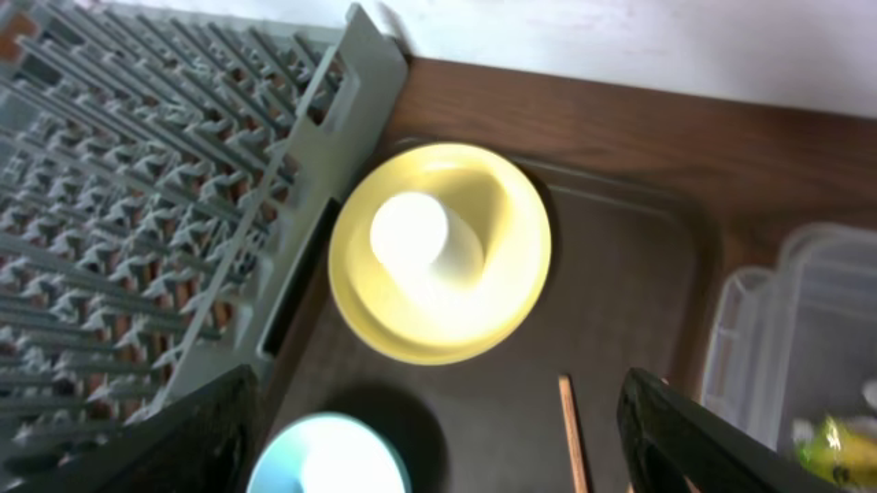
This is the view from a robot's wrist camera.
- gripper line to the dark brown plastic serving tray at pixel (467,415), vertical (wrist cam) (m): 0.181 down
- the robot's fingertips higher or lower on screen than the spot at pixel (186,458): higher
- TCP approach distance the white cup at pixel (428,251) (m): 0.191
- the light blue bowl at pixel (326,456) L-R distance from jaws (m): 0.084 left
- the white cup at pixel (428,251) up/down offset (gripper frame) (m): 0.054 down
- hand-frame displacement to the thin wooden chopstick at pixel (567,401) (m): 0.092 right / 0.158 down / 0.165 forward
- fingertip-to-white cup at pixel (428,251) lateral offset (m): 0.005 left
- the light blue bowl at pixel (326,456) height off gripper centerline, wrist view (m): 0.220 down
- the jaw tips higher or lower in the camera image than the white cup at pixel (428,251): lower
